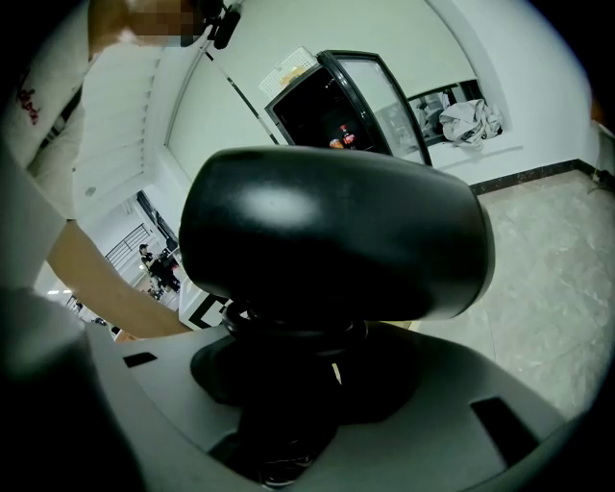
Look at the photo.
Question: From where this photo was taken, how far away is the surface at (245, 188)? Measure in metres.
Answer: Its depth is about 0.066 metres.

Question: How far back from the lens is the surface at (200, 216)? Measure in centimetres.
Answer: It's 7.0 centimetres away.

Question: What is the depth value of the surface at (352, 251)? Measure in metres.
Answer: Looks like 0.063 metres.

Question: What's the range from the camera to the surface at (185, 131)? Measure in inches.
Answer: Estimated at 55.1 inches.

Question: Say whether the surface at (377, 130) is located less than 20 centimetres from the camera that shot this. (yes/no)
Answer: No.

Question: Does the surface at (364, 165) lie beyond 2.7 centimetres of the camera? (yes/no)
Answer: Yes.

